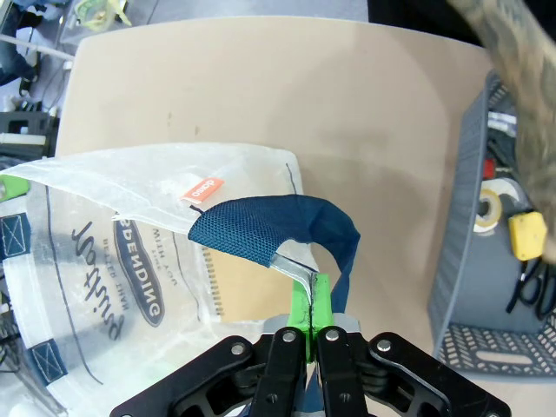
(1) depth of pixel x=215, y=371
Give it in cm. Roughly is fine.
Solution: About 9 cm.
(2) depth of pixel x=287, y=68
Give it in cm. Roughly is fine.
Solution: About 31 cm.
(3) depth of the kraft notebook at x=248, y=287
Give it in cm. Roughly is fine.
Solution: About 32 cm.
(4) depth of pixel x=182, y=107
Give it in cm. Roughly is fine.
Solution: About 35 cm.
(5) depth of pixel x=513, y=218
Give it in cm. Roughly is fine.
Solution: About 23 cm.
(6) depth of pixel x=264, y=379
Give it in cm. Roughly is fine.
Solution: About 8 cm.
